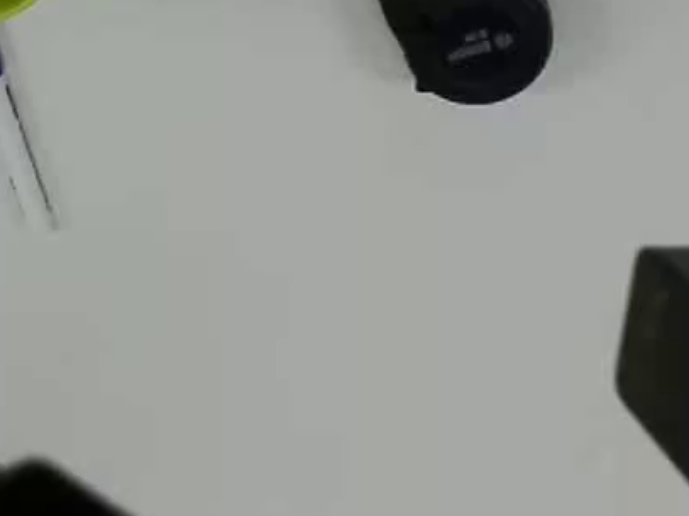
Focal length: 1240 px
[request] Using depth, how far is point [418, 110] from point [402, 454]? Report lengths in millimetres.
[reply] 217mm.
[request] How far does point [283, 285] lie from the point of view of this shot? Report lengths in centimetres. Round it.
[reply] 67cm.
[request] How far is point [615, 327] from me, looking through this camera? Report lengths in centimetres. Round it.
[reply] 67cm.
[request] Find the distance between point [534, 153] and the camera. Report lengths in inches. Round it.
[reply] 24in.
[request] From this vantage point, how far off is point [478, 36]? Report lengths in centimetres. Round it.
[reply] 54cm.
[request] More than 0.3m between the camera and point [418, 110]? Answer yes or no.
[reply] Yes.
